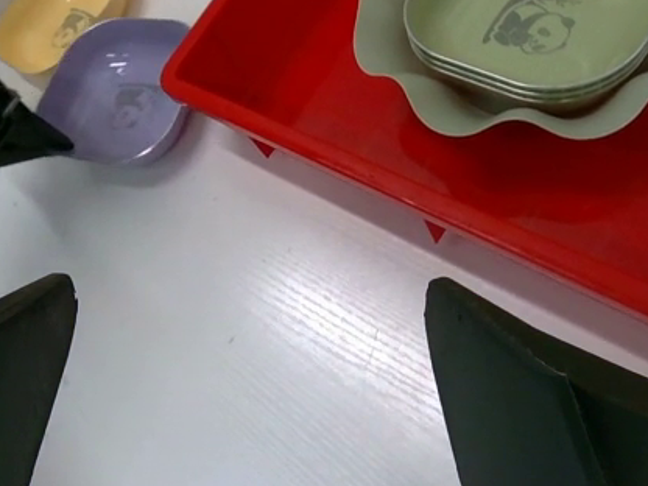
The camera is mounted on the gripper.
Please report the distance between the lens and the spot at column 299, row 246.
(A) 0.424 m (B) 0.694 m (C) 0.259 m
(A) 0.424 m
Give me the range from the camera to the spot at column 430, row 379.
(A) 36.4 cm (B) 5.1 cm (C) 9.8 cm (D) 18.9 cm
(A) 36.4 cm
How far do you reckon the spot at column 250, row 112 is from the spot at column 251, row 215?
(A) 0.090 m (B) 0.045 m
(A) 0.090 m
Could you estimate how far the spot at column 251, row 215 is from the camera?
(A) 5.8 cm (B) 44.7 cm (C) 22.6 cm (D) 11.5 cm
(B) 44.7 cm
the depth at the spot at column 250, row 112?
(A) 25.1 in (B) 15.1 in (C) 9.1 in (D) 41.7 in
(B) 15.1 in
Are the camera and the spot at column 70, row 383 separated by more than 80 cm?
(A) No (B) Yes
(A) No
